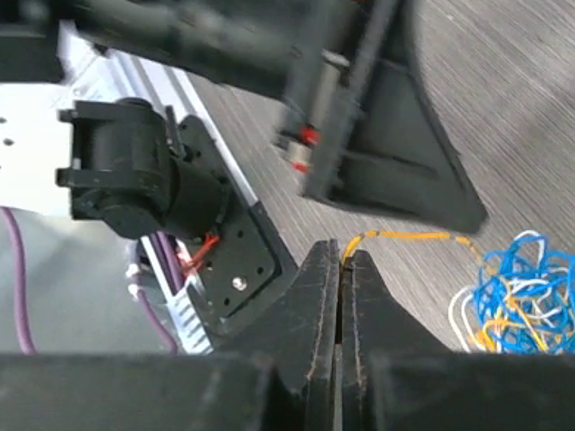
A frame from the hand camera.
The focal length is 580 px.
what depth is point (375, 322) at
Answer: 9.3 centimetres
What distance is point (372, 126) from the camera at?
Answer: 23.9 centimetres
i need the depth for point (502, 272)
Answer: 36.1 centimetres
How far apart are point (190, 53) and point (502, 272) in real space, point to point?
Answer: 23.4 centimetres
How far away from the viewer does point (190, 53) sit?
Answer: 25.9 centimetres
